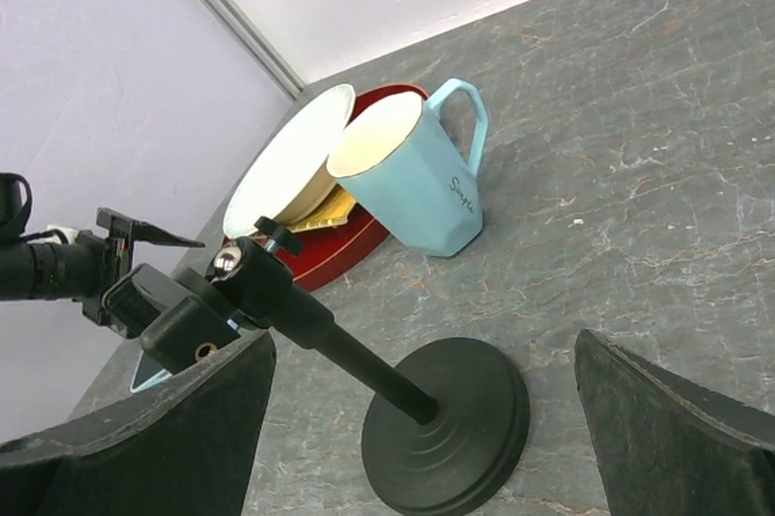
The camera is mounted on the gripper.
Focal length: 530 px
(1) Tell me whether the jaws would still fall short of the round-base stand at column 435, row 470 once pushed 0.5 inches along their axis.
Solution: yes
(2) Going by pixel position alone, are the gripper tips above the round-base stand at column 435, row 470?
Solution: yes
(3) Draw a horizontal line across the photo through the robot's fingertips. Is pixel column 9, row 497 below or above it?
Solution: below
